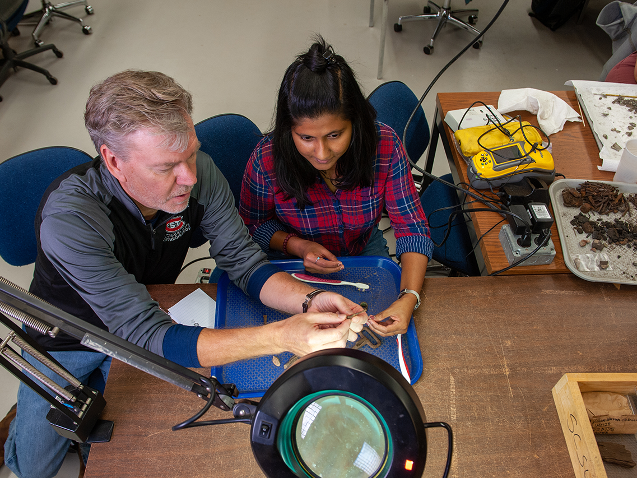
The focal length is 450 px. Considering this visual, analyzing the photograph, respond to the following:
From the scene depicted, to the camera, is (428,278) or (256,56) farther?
(256,56)

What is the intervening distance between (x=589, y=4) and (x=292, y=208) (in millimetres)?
4108

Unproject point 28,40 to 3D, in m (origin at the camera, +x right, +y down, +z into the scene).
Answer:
(-2.49, -1.71, 3.76)

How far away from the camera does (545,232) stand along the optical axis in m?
1.32

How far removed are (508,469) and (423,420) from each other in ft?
1.69

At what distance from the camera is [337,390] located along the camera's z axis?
62 cm

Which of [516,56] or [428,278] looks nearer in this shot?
[428,278]

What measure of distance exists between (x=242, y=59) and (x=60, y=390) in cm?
327

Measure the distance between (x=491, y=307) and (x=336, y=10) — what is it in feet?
11.9

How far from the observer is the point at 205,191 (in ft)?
4.24

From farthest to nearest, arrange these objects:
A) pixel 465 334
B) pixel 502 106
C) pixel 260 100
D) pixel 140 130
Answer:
1. pixel 260 100
2. pixel 502 106
3. pixel 465 334
4. pixel 140 130

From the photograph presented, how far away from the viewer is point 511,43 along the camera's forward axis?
12.4ft

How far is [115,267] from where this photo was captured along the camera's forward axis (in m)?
1.10

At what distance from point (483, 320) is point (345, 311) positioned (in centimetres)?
40

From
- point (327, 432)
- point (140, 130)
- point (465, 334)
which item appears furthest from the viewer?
point (465, 334)

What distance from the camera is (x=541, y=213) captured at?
1.32 meters

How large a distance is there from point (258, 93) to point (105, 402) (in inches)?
108

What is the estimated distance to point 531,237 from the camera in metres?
1.34

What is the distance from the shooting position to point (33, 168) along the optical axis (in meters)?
1.43

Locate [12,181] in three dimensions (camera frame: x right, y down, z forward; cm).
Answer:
(-98, -18, 140)

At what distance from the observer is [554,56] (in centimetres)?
368

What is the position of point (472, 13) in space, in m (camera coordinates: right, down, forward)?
(1.32, -1.94, 3.94)

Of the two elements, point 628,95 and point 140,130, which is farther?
point 628,95
